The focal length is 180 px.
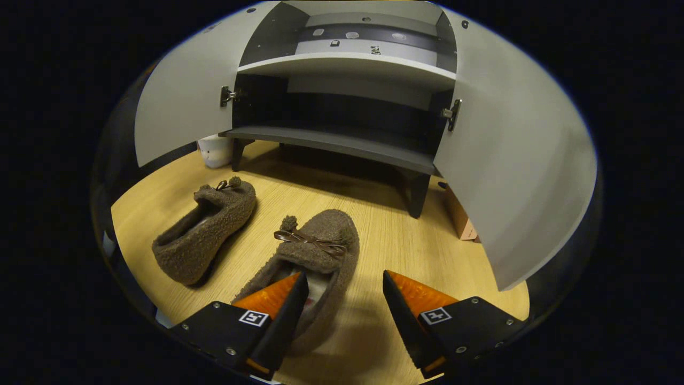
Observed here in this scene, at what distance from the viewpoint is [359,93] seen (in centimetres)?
44.6

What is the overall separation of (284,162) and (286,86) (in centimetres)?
33.9

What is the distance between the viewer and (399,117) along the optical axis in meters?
0.459

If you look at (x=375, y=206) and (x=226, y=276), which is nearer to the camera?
(x=226, y=276)

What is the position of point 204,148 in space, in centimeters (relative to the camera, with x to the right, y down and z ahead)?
(-36.6, -14.5, 31.8)

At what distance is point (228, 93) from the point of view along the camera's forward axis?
0.834ft

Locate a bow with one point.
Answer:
(310, 240)

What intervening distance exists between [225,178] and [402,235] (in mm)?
439

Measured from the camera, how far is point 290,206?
12.55 inches

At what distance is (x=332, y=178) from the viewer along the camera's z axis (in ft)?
1.402

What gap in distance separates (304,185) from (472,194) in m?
0.333

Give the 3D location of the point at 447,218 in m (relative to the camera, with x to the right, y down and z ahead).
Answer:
(0.256, 0.060, 0.357)

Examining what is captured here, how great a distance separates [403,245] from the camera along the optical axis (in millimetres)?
276

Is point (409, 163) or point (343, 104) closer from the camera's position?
point (409, 163)

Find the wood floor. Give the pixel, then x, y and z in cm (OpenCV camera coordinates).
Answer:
(406, 251), at (10.9, 10.7, 26.4)

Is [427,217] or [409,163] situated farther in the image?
[427,217]

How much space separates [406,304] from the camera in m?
0.082

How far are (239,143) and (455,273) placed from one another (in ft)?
1.837

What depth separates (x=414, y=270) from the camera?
0.231 m
